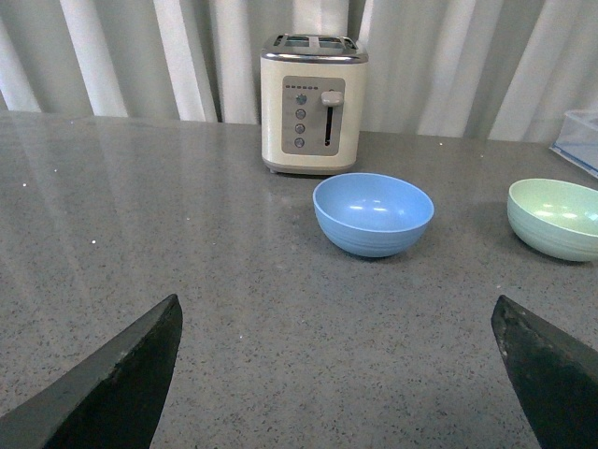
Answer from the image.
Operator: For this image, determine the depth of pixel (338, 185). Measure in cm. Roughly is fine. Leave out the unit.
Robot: 47
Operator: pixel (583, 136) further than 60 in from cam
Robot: no
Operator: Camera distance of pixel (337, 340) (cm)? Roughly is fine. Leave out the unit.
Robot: 32
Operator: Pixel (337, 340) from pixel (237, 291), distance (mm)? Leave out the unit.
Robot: 110
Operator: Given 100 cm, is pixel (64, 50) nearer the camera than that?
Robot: yes
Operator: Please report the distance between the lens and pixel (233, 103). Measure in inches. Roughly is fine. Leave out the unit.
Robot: 31
